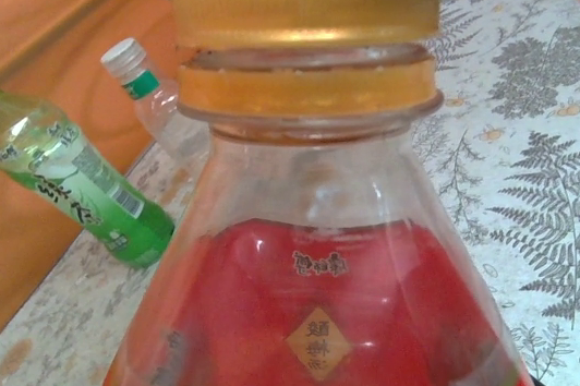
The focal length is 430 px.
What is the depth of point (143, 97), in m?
0.427
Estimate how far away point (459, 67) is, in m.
0.429
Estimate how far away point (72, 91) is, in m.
0.586
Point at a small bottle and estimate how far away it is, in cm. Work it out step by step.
Location: (28, 139)
Opposite edges: (39, 194), (84, 135)
Apparent span = √((84 - 39)² + (194 - 135)²) = 74 px
Real span ≈ 6.2 cm
Distance = focal length × real span / apparent span = 430 × 6.2 / 74 = 36.0 cm
